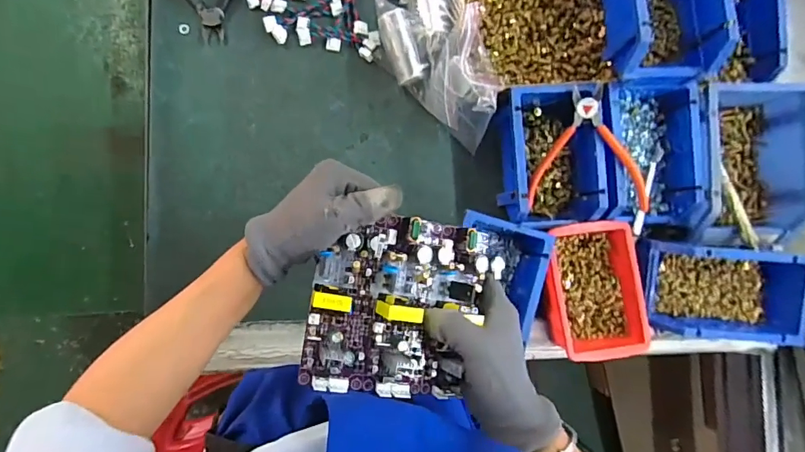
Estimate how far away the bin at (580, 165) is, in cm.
52.2
